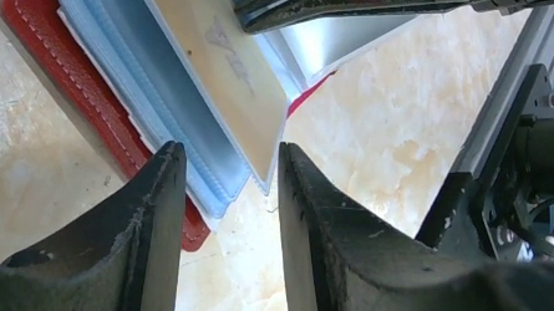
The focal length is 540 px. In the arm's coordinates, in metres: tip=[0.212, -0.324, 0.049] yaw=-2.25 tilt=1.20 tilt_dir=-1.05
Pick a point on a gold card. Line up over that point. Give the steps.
Gold card: pixel (227, 64)
Going straight down, the gripper lands at: (148, 160)
Gap right in the image ≈ 0.019 m
Gap up in the image ≈ 0.032 m
Image right, in the arm's axes = (cos(yaw), sin(yaw)) = (cos(-2.25), sin(-2.25)) = (-0.628, -0.778)
Image up, in the arm's axes = (-sin(yaw), cos(yaw)) = (0.778, -0.628)
Move = gap right · image right + gap up · image up = 0.019 · (-0.628, -0.778) + 0.032 · (0.778, -0.628) = (0.013, -0.035) m
Target = tip + move = (0.212, -0.324) + (0.013, -0.035) = (0.225, -0.359) m
Length of the move = √(0.013² + (-0.035)²) = 0.037 m
Lined up already (within 0.02 m)? 0.037 ≥ 0.02, so no
